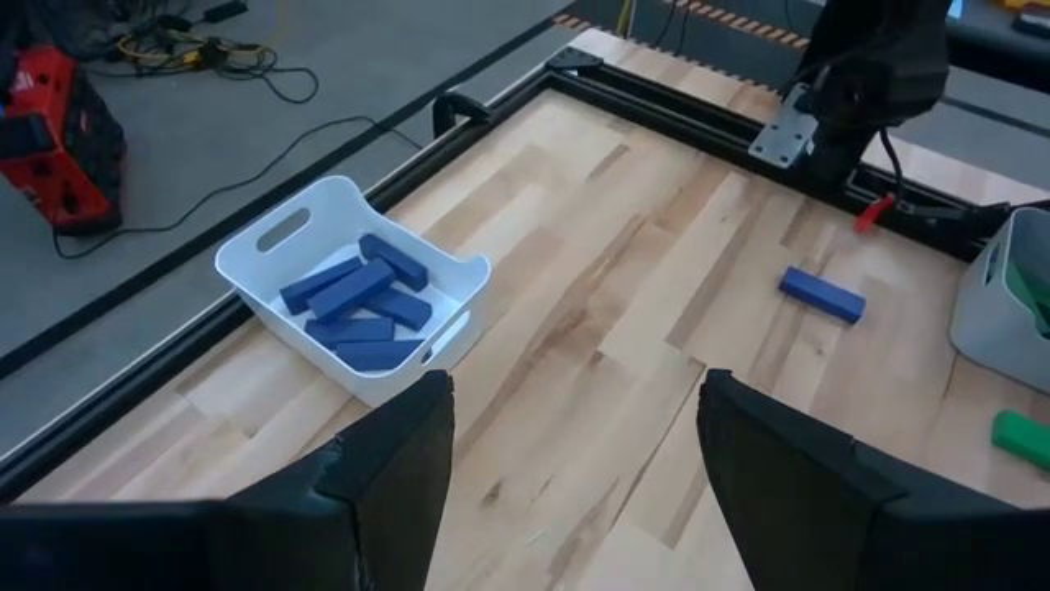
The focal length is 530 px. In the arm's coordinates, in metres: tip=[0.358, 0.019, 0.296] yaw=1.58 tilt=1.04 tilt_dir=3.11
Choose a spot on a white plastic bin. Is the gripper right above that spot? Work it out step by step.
White plastic bin: at (304, 237)
Where the gripper would land: below the image
Error right in the image ≈ -0.199 m
Error up in the image ≈ 0.298 m
Image right, in the arm's axes = (cos(yaw), sin(yaw)) = (cos(1.58), sin(1.58)) = (-0.009, 1.000)
Image up, in the arm's axes = (-sin(yaw), cos(yaw)) = (-1.000, -0.009)
Move = error right * image right + error up * image up = -0.199 * (-0.009, 1.000) + 0.298 * (-1.000, -0.009) = (-0.296, -0.202) m
New position = tip + move = (0.358, 0.019) + (-0.296, -0.202) = (0.062, -0.183) m
Distance to move = sqrt((-0.296)^2 + (-0.202)^2) = 0.358 m
Lined up (within 0.02 m)? 0.358 >= 0.02, so no
